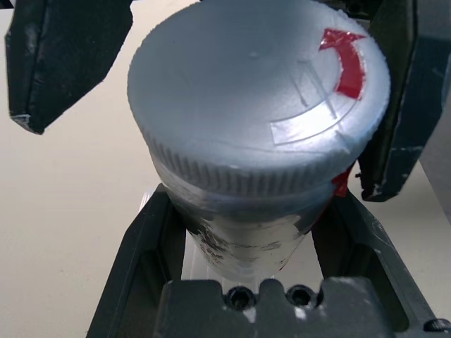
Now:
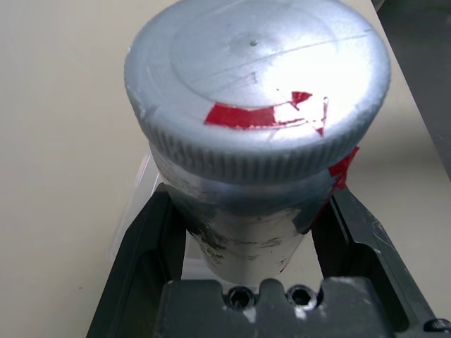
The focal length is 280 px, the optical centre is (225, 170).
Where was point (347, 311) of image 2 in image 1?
on the gripper
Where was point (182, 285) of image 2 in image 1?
on the gripper
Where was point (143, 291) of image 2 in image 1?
on the gripper
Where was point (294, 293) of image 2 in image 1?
on the gripper
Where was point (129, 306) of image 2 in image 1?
on the gripper
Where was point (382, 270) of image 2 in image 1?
on the gripper
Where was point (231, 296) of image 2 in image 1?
on the gripper
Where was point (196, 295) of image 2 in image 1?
on the gripper
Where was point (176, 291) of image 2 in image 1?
on the gripper
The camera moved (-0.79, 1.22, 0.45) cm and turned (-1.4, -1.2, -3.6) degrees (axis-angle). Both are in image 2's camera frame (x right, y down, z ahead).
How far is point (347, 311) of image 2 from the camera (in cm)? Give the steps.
Same point in image 1: it moves with the camera, so can't triangulate
Depth by eye ≈ 5.6 cm
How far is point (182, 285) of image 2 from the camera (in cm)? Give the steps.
Same point in image 1: it moves with the camera, so can't triangulate
Depth by eye ≈ 6.4 cm
